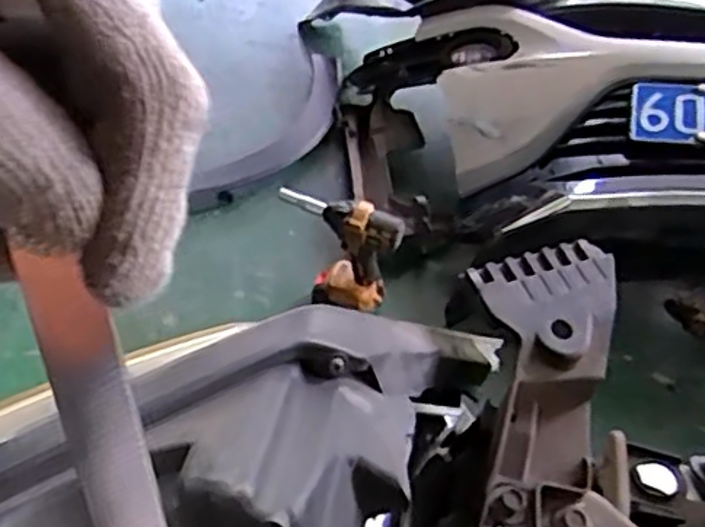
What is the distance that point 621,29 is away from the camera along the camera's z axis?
5.134 feet

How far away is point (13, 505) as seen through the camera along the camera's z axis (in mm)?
253

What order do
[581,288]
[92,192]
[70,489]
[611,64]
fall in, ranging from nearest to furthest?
[92,192] < [70,489] < [581,288] < [611,64]

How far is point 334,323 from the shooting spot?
340mm

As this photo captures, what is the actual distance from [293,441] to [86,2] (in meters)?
0.173

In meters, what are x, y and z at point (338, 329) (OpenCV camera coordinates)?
(-0.006, 0.027, 0.339)

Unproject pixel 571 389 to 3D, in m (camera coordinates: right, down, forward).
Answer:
(0.102, 0.059, 0.386)

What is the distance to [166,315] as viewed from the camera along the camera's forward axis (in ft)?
4.524

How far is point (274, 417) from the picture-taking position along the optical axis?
30.2 cm

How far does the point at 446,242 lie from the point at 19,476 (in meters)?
1.352

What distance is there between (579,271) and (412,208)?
116.5 cm

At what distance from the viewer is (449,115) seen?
5.382ft

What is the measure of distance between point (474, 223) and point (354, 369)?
1230mm

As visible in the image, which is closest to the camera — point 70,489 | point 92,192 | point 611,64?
point 92,192

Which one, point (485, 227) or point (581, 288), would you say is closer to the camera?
point (581, 288)

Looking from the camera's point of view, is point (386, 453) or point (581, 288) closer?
point (386, 453)

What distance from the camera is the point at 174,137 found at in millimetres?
187

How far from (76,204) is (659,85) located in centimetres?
143.3

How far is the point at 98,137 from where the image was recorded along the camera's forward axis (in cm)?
18.6

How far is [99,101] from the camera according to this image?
18.5 centimetres

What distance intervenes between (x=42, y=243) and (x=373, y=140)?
1517mm

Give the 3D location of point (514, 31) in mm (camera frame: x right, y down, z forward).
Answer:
(317, -454, 1597)

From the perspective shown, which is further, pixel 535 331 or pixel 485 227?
pixel 485 227
